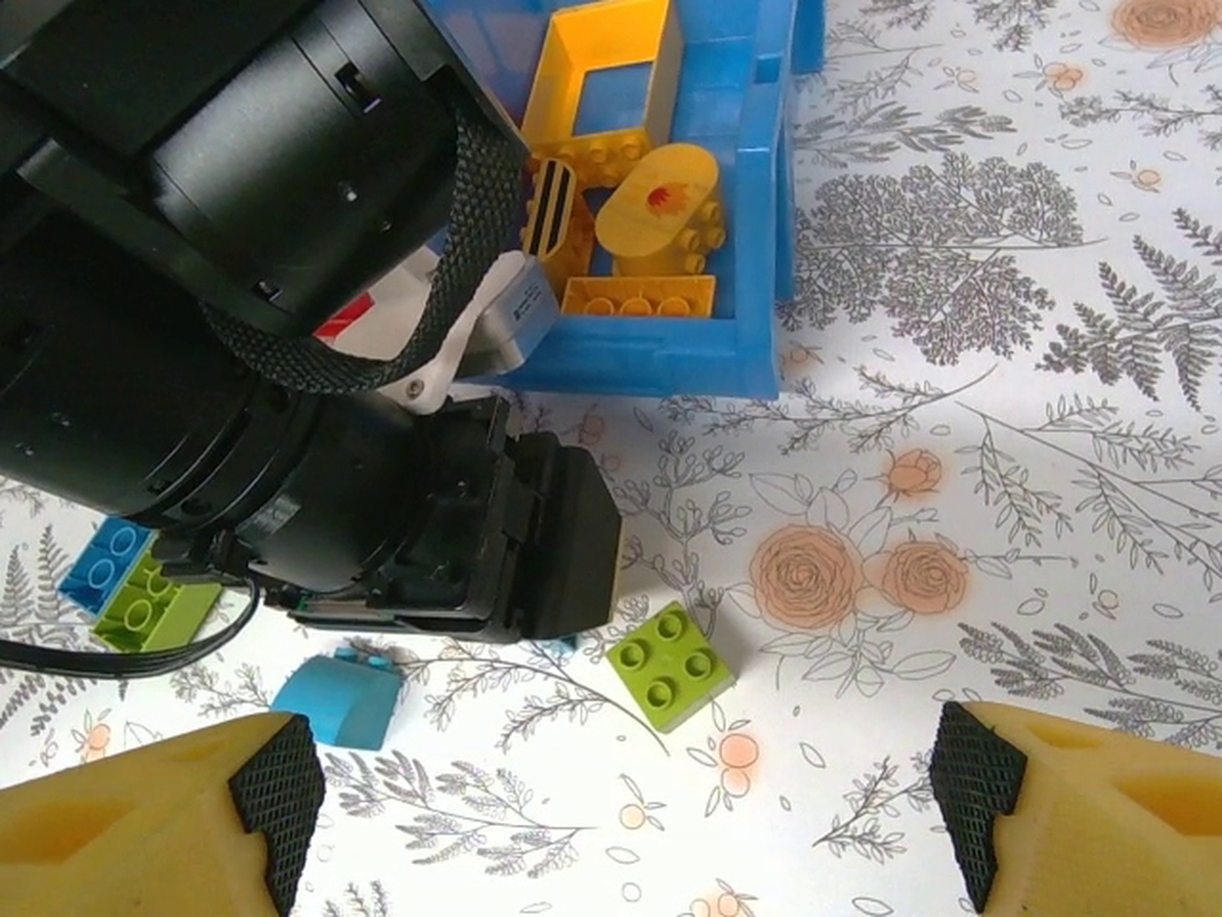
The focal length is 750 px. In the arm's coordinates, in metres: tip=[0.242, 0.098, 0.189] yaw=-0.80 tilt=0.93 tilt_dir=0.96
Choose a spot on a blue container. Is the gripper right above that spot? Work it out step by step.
Blue container: at (764, 230)
Going straight down, the gripper lands at: (758, 795)
Error right in the image ≈ 0.027 m
Error up in the image ≈ 0.152 m
Image right, in the arm's axes = (cos(yaw), sin(yaw)) = (cos(-0.80), sin(-0.80)) = (0.697, -0.717)
Image up, in the arm's axes = (-sin(yaw), cos(yaw)) = (0.717, 0.697)
Move = error right × image right + error up × image up = 0.027 × (0.697, -0.717) + 0.152 × (0.717, 0.697) = (0.128, 0.087) m
Goal = tip + move = (0.242, 0.098) + (0.128, 0.087) = (0.370, 0.185) m
Length of the move = √(0.128² + 0.087²) = 0.155 m
Lined up (within 0.02 m)? 0.155 ≥ 0.02, so no
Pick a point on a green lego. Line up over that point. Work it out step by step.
Green lego: at (671, 665)
Going straight down, the gripper lands at: (758, 795)
Error right in the image ≈ -0.023 m
Error up in the image ≈ 0.041 m
Image right, in the arm's axes = (cos(yaw), sin(yaw)) = (cos(-0.80), sin(-0.80)) = (0.697, -0.717)
Image up, in the arm's axes = (-sin(yaw), cos(yaw)) = (0.717, 0.697)
Move = error right × image right + error up × image up = -0.023 × (0.697, -0.717) + 0.041 × (0.717, 0.697) = (0.013, 0.045) m
Goal = tip + move = (0.242, 0.098) + (0.013, 0.045) = (0.255, 0.143) m
Length of the move = √(0.013² + 0.045²) = 0.047 m
Lined up before moving (within 0.02 m)? 0.047 ≥ 0.02, so no
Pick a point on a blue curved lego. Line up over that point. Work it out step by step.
Blue curved lego: at (344, 698)
Going straight down, the gripper lands at: (758, 795)
Error right in the image ≈ -0.142 m
Error up in the image ≈ 0.035 m
Image right, in the arm's axes = (cos(yaw), sin(yaw)) = (cos(-0.80), sin(-0.80)) = (0.697, -0.717)
Image up, in the arm's axes = (-sin(yaw), cos(yaw)) = (0.717, 0.697)
Move = error right × image right + error up × image up = -0.142 × (0.697, -0.717) + 0.035 × (0.717, 0.697) = (-0.074, 0.126) m
Goal = tip + move = (0.242, 0.098) + (-0.074, 0.126) = (0.168, 0.224) m
Length of the move = √((-0.074)² + 0.126²) = 0.146 m
Lined up before moving (within 0.02 m)? 0.146 ≥ 0.02, so no
